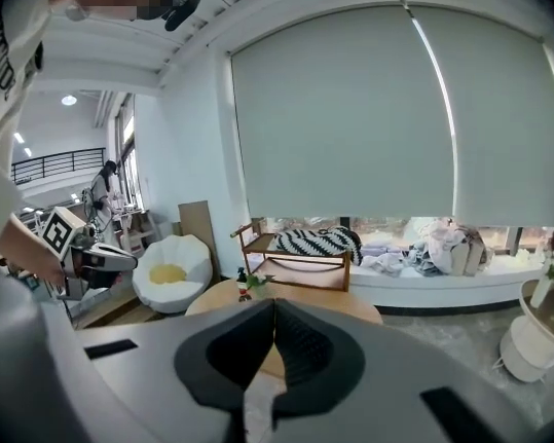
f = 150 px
Who is nearer to the camera, the spot at pixel column 375, row 161 or the spot at pixel column 245, row 204? -> spot at pixel column 375, row 161
If I'm looking through this camera, how far away is the spot at pixel column 140, row 244 in metres? Round it. Number only. -> 2.0
Under 0.6 m from the camera, the spot at pixel column 369, row 152? -> no
Please compare the spot at pixel column 215, row 151 and the spot at pixel column 338, row 268 and say which is nearer to the camera. -> spot at pixel column 338, row 268
